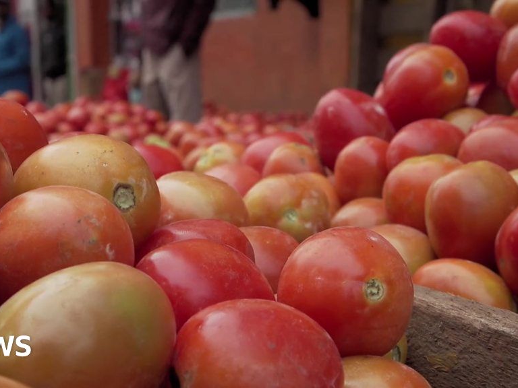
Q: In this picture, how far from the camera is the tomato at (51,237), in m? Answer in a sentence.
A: The tomato at (51,237) appears at a camera distance of 0.462 meters.
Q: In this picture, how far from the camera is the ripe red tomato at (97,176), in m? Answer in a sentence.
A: The ripe red tomato at (97,176) appears at a camera distance of 0.525 meters.
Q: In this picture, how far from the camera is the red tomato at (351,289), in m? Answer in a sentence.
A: The red tomato at (351,289) appears at a camera distance of 0.482 meters.
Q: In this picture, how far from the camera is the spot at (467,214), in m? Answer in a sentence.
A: The spot at (467,214) appears at a camera distance of 0.648 meters.
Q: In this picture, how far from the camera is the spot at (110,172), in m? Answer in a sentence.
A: The spot at (110,172) appears at a camera distance of 0.527 meters.
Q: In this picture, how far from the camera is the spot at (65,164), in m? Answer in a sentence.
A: The spot at (65,164) appears at a camera distance of 0.528 meters.
